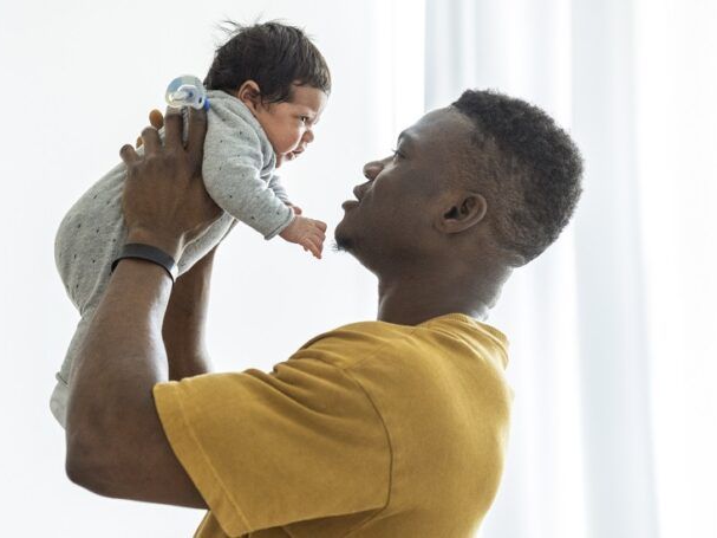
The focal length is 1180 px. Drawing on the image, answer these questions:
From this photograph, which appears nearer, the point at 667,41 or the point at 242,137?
the point at 242,137

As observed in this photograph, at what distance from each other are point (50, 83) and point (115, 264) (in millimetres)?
1280

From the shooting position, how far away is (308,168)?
3015 mm

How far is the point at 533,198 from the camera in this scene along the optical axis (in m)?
1.51

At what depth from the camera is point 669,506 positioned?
2.67m

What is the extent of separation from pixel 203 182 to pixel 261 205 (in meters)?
0.08

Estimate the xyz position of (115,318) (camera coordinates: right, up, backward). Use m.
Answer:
(-0.26, -0.05, -1.22)

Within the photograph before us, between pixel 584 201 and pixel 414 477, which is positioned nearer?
pixel 414 477

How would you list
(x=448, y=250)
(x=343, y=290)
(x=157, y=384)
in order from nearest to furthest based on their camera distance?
(x=157, y=384) → (x=448, y=250) → (x=343, y=290)

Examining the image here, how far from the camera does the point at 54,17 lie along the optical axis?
2573 millimetres

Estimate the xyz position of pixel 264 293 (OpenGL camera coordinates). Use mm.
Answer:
(-234, -61, -2905)

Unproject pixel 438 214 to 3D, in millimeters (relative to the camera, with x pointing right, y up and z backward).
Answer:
(100, 68, -1490)

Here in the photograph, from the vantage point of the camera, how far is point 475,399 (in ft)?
4.19

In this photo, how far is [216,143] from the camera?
1466mm

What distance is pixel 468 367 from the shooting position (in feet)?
4.22

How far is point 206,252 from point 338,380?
0.48 meters

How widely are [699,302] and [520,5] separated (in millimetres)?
829

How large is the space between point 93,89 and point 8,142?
0.81ft

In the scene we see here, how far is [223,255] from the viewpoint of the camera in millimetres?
2839

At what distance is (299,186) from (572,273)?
28.0 inches

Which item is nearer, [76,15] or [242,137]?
[242,137]

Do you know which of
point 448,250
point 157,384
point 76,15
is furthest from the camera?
point 76,15

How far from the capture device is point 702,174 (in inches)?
108
